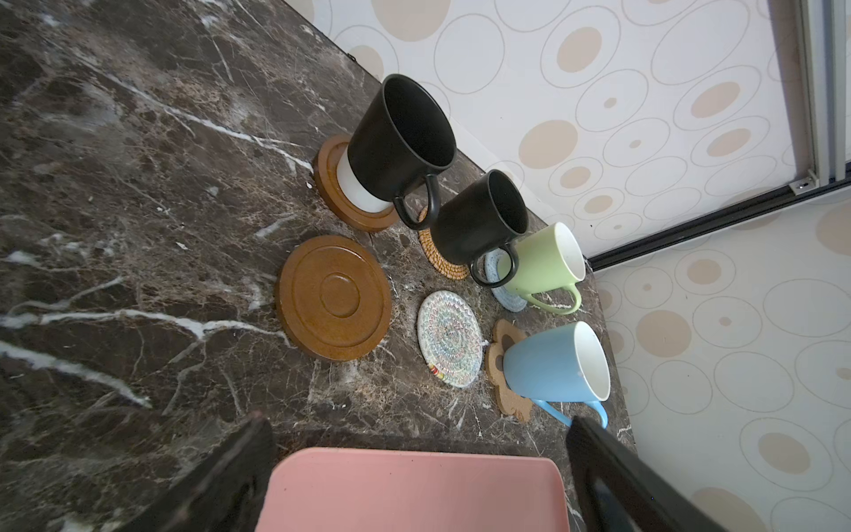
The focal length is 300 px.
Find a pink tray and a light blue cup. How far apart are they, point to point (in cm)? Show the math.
Pink tray: at (335, 490), depth ~ 22.2 cm
Light blue cup: at (554, 366), depth ~ 33.6 cm
Offset across the image ~ 22.0 cm
Depth offset = 33.6 - 22.2 = 11.4 cm
Straight-line distance = sqrt(offset across the image**2 + depth offset**2) = sqrt(22.0**2 + 11.4**2) = 24.8 cm
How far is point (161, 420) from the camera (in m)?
0.177
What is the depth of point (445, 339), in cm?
34.5
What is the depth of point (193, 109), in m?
0.248
